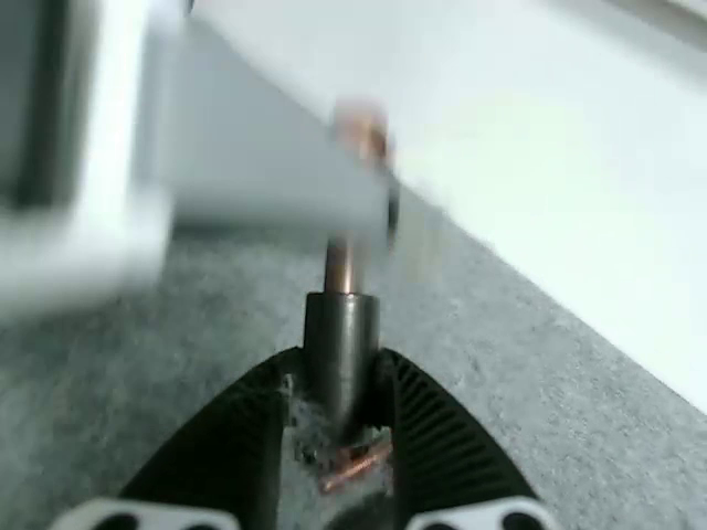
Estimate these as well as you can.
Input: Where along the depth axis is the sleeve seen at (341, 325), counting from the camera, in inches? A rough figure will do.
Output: Roughly 5 inches
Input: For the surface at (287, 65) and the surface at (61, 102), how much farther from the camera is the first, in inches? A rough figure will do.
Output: Roughly 21 inches
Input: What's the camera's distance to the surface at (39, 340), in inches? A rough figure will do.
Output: Roughly 9 inches
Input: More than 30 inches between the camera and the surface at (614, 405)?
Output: No
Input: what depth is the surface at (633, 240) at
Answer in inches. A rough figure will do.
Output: Roughly 17 inches
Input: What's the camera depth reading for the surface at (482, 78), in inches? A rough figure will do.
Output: Roughly 19 inches
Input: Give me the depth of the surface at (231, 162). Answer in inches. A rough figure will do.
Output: Roughly 3 inches
